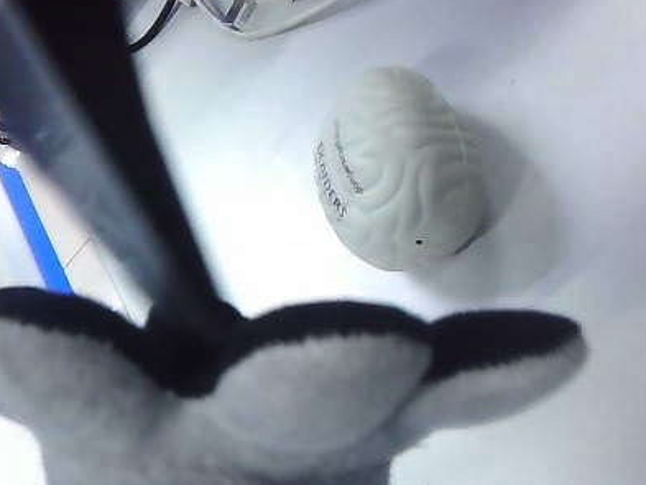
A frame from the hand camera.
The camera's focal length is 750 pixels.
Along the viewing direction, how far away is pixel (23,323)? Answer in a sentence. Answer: Seen from the camera, pixel (23,323) lies at a depth of 76 mm.
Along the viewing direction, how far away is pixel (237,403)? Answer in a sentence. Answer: Seen from the camera, pixel (237,403) lies at a depth of 77 mm.
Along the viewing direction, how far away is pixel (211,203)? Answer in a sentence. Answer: Seen from the camera, pixel (211,203) lies at a depth of 358 mm.
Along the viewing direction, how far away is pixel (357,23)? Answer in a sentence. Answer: Seen from the camera, pixel (357,23) lies at a depth of 333 mm.
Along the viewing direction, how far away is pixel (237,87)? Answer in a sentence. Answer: Seen from the camera, pixel (237,87) lies at a depth of 368 mm.
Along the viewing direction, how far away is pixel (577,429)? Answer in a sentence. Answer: Seen from the camera, pixel (577,429) lies at a depth of 235 mm.
